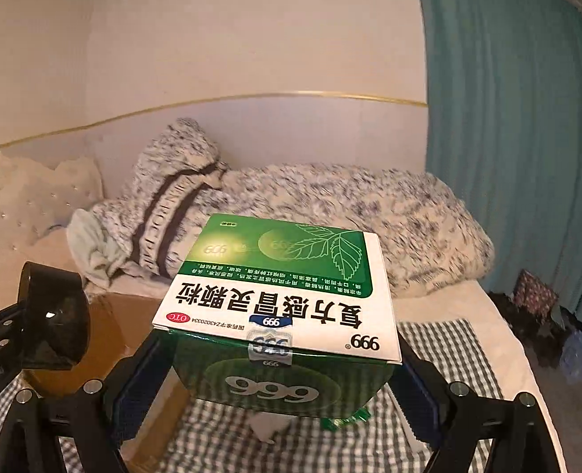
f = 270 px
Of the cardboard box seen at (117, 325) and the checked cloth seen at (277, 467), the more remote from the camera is the cardboard box.
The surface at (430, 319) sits 60 cm from the camera.
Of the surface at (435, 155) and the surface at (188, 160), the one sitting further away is the surface at (435, 155).
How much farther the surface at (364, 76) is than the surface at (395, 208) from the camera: 32 cm.
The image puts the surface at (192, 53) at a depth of 118 cm.
